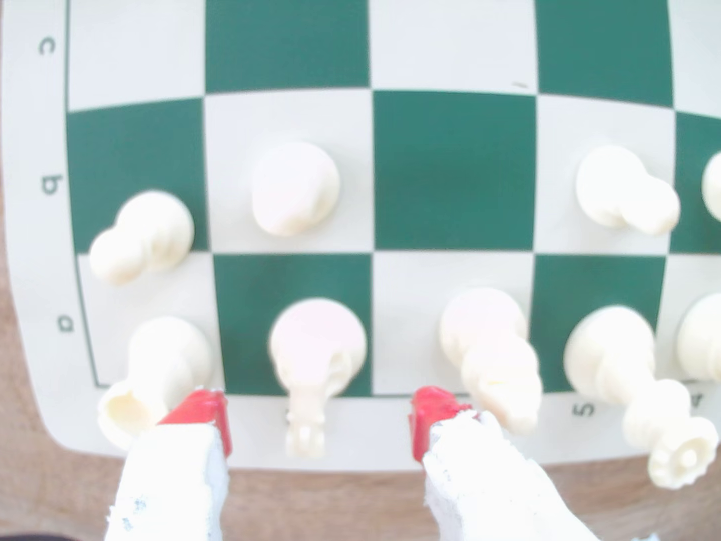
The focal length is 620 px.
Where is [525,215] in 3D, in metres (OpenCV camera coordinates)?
(0.037, -0.013, 0.136)

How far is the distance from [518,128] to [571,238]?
2.8 cm

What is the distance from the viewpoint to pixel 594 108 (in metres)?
0.128

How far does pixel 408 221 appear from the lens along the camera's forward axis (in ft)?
0.447

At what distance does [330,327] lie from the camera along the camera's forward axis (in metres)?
0.138

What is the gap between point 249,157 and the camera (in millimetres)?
133

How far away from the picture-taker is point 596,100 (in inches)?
5.01

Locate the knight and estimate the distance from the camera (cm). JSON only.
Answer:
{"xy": [315, 359], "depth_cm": 13.2}

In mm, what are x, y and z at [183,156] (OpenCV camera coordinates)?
(-40, -26, 133)

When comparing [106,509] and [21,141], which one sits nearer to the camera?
[21,141]

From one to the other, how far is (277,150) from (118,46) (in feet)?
0.154

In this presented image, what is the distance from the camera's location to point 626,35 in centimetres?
12.2

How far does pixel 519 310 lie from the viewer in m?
0.141

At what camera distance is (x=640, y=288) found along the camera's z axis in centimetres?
14.0

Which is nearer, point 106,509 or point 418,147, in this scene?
point 418,147

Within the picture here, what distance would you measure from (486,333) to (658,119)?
6.7cm

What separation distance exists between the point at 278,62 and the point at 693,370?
0.419 ft
